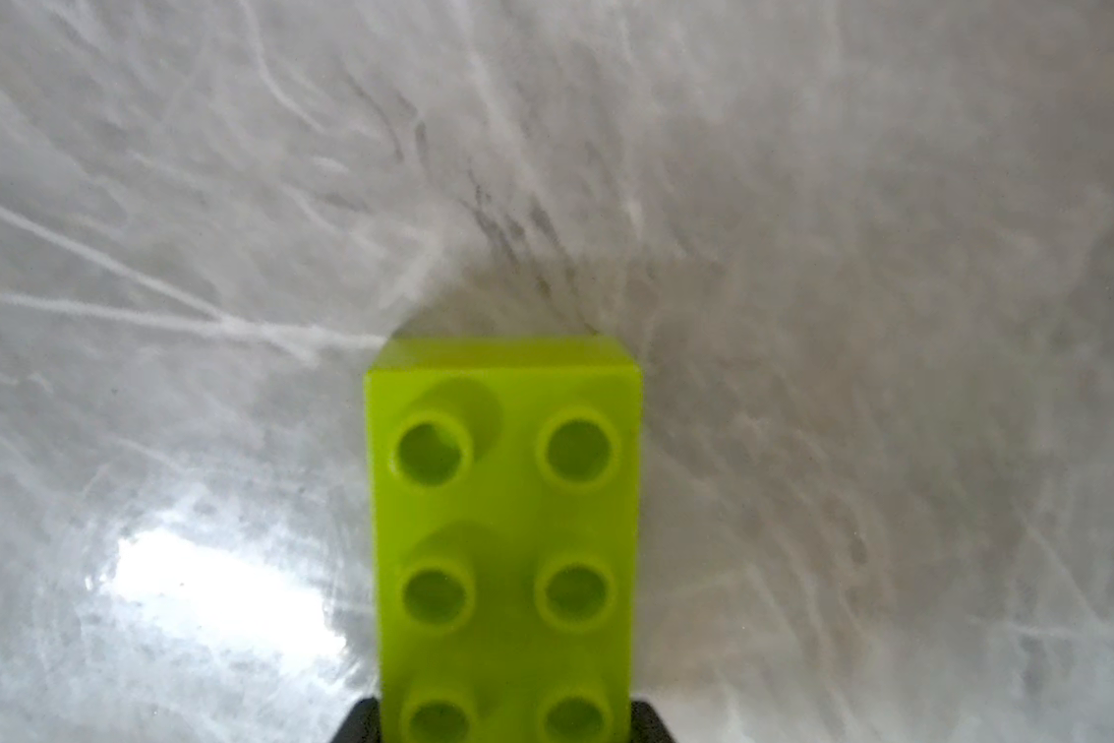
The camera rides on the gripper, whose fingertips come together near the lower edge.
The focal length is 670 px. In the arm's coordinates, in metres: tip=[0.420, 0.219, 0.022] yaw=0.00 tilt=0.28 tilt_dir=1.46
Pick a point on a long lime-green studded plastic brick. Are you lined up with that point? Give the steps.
Long lime-green studded plastic brick: pixel (501, 425)
Going straight down, the gripper lands at: (505, 739)
Gap right in the image ≈ -0.002 m
Gap up in the image ≈ 0.047 m
Image right, in the arm's axes = (cos(yaw), sin(yaw)) = (cos(0.00), sin(0.00)) = (1.000, 0.000)
Image up, in the arm's axes = (-sin(yaw), cos(yaw)) = (0.000, 1.000)
Move = gap right × image right + gap up × image up = -0.002 × (1.000, 0.000) + 0.047 × (0.000, 1.000) = (-0.002, 0.047) m
Target = tip + move = (0.420, 0.219) + (-0.002, 0.047) = (0.418, 0.266) m
Distance to move = √((-0.002)² + 0.047²) = 0.047 m
Lined up (within 0.02 m)? 0.047 ≥ 0.02, so no
